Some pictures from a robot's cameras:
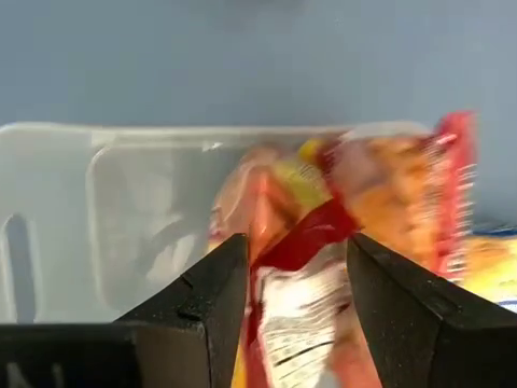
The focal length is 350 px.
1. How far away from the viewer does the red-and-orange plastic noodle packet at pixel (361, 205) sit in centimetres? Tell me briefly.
It's about 13.7 cm away.
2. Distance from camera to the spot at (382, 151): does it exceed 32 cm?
No
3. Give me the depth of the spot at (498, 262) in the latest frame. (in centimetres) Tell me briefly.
20.1 cm, roughly.
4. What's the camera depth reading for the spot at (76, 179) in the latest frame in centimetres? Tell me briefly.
It's roughly 23.0 cm from the lens.
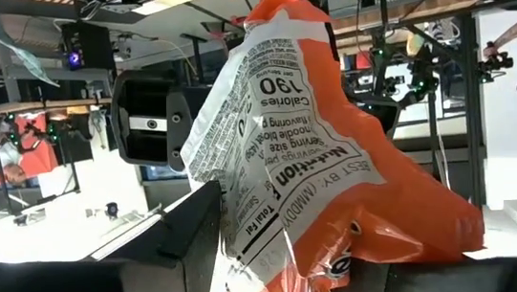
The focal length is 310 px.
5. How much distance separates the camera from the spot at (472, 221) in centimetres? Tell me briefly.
The camera is 6.8 cm from the spot at (472, 221).
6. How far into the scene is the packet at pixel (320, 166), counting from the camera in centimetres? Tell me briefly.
Depth: 8.1 cm.
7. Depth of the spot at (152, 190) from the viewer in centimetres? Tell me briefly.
503.8 cm, roughly.
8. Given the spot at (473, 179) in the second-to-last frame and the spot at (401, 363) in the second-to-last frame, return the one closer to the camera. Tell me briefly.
Going with the spot at (401, 363) in the second-to-last frame.
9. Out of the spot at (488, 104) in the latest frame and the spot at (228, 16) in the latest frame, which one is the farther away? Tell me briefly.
Looks like the spot at (228, 16) in the latest frame.
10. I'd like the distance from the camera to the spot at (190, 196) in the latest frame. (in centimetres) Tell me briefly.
Depth: 8.9 cm.
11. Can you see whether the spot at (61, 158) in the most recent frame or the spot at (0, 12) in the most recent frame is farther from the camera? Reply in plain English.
Looks like the spot at (61, 158) in the most recent frame.
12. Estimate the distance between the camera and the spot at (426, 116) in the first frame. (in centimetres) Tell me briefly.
Roughly 22.4 cm.
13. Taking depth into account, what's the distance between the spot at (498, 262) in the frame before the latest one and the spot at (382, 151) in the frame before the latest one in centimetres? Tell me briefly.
12.7 cm
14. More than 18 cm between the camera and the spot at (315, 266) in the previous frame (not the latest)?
No
